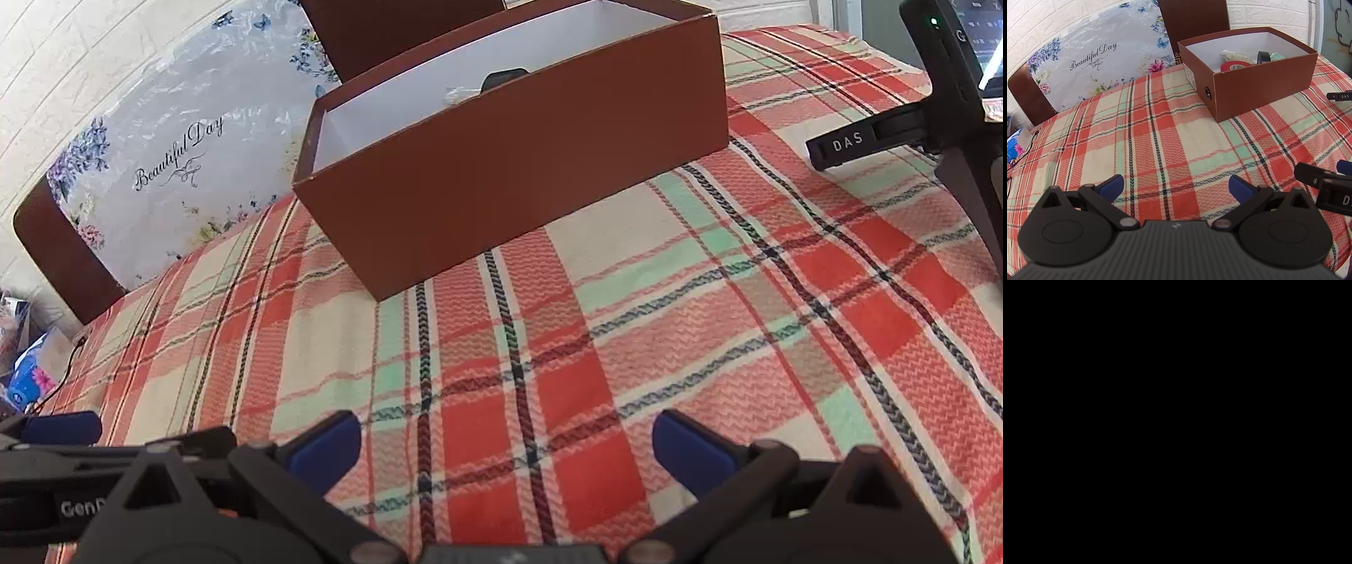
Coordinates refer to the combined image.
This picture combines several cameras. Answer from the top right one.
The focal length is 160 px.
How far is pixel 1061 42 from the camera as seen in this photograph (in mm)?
322

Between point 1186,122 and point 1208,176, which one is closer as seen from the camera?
point 1208,176

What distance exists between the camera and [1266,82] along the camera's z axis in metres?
0.230

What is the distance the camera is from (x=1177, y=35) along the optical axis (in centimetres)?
40.3

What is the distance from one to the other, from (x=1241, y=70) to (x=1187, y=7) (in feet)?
1.031

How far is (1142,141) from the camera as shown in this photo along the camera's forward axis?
0.280 metres

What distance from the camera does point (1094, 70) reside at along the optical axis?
0.418m

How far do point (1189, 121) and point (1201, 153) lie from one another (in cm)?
7.4

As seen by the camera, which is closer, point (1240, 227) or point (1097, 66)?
point (1240, 227)

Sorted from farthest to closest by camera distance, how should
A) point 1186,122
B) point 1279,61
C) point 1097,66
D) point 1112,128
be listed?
point 1097,66, point 1112,128, point 1186,122, point 1279,61

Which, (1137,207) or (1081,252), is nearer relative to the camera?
(1081,252)

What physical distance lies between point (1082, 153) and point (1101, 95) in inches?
8.55

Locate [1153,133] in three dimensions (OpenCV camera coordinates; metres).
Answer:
(-0.039, -0.010, 0.288)

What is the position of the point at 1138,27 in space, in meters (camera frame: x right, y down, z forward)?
(-0.102, -0.312, 0.362)

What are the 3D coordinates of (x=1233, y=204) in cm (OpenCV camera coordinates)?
(7.3, 8.3, 17.8)

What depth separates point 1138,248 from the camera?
4.5 cm

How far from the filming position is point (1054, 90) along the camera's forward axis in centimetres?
42.0

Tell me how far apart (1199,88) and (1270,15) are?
476mm

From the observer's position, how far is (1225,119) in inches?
11.00

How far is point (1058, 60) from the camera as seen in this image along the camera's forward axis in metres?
0.355

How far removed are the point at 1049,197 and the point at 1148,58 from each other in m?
0.461

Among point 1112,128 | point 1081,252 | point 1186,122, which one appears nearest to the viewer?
point 1081,252

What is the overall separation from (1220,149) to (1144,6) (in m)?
0.413
